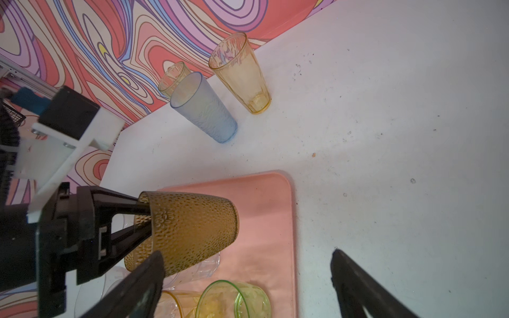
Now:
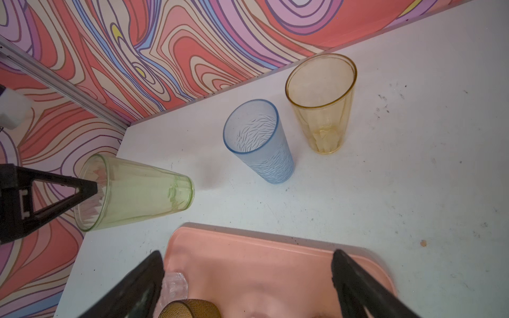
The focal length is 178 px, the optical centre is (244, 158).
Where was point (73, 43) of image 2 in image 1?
[70, 62]
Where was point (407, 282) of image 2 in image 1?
[301, 182]
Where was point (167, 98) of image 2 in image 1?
[150, 101]
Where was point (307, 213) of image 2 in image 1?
[244, 157]
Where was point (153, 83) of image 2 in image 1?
[137, 88]
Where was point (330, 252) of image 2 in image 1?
[253, 175]
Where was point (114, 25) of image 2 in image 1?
[100, 43]
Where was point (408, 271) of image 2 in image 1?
[303, 175]
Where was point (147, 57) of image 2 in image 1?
[129, 67]
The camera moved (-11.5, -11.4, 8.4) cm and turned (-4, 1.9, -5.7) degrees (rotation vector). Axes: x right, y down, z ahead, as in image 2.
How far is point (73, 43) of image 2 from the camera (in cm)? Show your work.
In image 1: (70, 62)
Lens distortion: small, but non-square pixels can throw off triangulation
Depth by eye ≈ 48.5 cm
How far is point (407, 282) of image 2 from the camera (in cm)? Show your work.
In image 1: (301, 182)
Lens distortion: small, but non-square pixels can throw off triangulation
Depth by eye ≈ 21.5 cm
